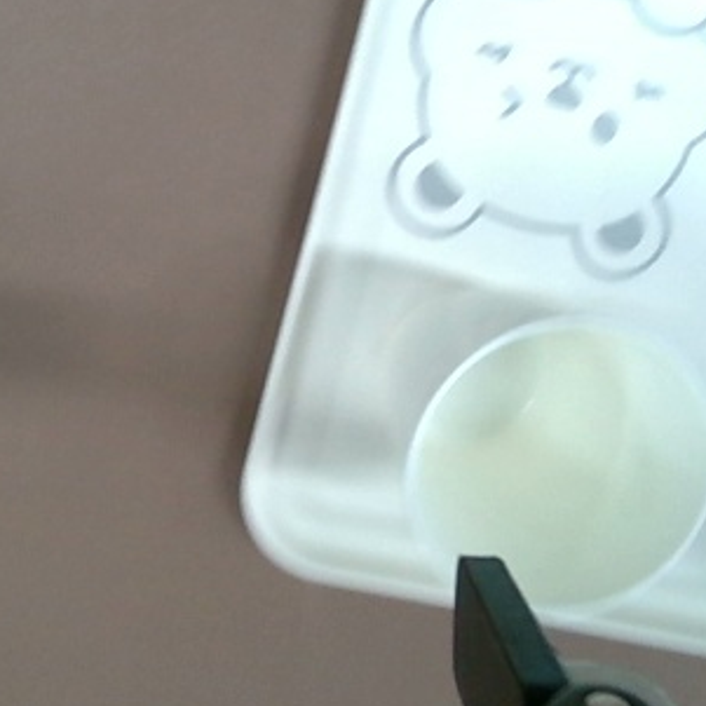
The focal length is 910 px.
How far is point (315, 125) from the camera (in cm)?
28.3
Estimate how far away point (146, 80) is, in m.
0.278
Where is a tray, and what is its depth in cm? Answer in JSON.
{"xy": [688, 139], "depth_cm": 28.8}
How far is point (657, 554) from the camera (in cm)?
22.8
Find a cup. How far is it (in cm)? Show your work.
Location: (568, 444)
Edges: (423, 411), (704, 512)
Apparent size = sqrt((704 - 423)**2 + (512 - 411)**2) = 299 px
Physical size ~ 9.1 cm
Depth = focal length * physical size / apparent size = 910 * 9.1 / 299 = 27.7 cm
